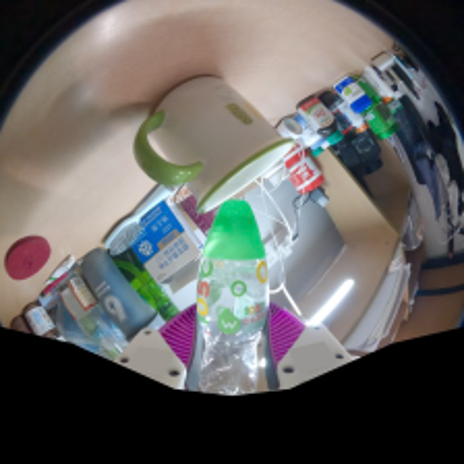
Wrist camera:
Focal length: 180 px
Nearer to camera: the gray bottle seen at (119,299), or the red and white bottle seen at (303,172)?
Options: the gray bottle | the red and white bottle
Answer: the gray bottle
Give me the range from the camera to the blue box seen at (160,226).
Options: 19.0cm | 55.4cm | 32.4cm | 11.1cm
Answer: 32.4cm
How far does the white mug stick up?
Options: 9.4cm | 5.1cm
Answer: 9.4cm
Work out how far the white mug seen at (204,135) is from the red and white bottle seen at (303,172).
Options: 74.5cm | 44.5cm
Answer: 44.5cm
